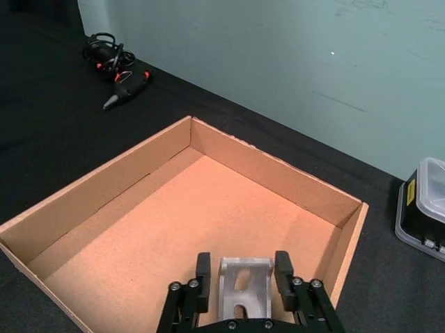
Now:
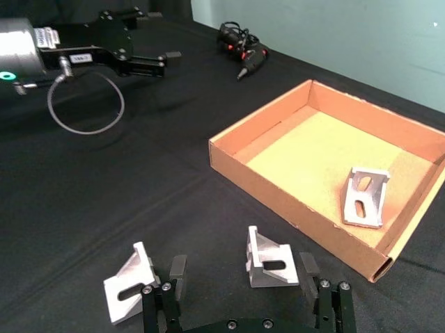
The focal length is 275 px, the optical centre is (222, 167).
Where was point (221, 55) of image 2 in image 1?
[92, 74]
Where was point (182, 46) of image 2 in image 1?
[38, 58]
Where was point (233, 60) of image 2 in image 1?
[108, 82]
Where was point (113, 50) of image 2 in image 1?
out of view
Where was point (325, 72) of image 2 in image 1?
[220, 101]
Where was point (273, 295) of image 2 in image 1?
out of view
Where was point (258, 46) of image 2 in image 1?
[137, 67]
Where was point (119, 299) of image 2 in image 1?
out of view
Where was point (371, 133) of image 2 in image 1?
[265, 186]
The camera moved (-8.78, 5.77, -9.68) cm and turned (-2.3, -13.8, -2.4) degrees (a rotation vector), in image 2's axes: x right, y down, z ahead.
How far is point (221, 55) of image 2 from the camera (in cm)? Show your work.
In image 1: (92, 74)
Lens distortion: small
Corrected for the turn = (92, 74) rotated by (2.3, 13.8, 2.4) degrees = (169, 65)
Parallax in x = 169 - 221 = -52 px
Pixels from centre = 169 - 222 = -53 px
Depth = (focal length * move right - pixels from centre * move ahead) / parallax = (275 * (-8.78) - (-53) * (-9.68)) / (-52) = (-2414.5 - 513.04) / (-52) = -2927.54 / (-52) = 56.3 cm
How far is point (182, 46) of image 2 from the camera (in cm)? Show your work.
In image 1: (38, 58)
Lens distortion: small
Corrected for the turn = (38, 58) rotated by (2.3, 13.8, 2.4) degrees = (124, 53)
Parallax in x = 124 - 182 = -58 px
Pixels from centre = 124 - 222 = -98 px
Depth = (focal length * move right - pixels from centre * move ahead) / parallax = (275 * (-8.78) - (-98) * (-9.68)) / (-58) = (-2414.5 - 948.64) / (-58) = -3363.14 / (-58) = 58.0 cm
